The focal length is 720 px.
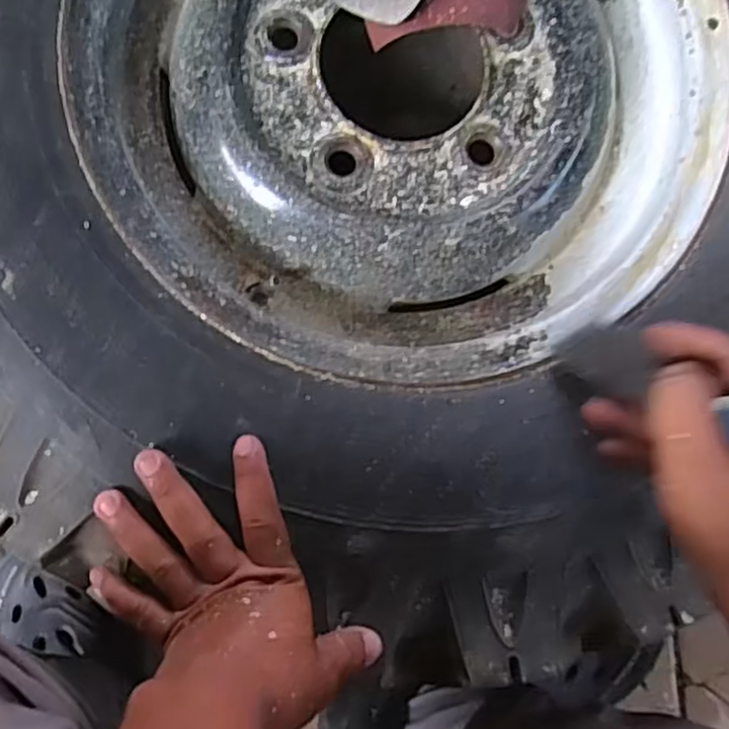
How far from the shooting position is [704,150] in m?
0.501

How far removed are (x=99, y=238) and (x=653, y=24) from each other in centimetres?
42.2

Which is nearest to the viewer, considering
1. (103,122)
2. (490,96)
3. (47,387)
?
(47,387)

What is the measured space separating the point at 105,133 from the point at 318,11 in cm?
17.1

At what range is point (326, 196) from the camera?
1.555ft

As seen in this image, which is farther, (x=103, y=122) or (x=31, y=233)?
(x=103, y=122)

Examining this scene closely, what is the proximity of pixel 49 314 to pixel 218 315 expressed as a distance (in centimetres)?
9.9

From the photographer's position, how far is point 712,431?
1.029 ft

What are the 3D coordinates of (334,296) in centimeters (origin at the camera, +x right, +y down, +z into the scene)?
(-2.2, -4.7, 49.4)

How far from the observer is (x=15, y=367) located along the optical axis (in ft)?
1.240

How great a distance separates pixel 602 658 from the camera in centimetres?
59.5

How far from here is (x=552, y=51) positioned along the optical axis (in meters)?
0.508

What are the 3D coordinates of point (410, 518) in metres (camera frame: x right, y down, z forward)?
(0.024, 0.084, 0.408)

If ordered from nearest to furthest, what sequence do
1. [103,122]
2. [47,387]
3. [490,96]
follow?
[47,387] < [103,122] < [490,96]

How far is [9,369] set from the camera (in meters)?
0.378

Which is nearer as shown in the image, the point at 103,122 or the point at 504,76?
the point at 103,122

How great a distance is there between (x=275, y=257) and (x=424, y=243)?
3.94 inches

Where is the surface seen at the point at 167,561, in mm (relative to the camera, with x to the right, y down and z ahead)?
(-104, 103, 377)

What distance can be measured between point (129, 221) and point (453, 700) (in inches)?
15.36

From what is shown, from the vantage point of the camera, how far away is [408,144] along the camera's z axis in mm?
486

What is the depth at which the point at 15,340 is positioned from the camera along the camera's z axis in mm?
377

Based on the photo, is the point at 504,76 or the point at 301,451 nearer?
the point at 301,451

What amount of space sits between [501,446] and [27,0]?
0.393 metres
